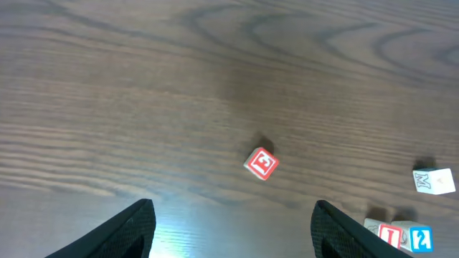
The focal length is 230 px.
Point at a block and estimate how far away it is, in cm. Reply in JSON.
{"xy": [434, 181], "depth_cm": 30.2}
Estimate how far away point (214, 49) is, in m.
0.332
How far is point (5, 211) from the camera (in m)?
0.283
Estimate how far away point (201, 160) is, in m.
0.311
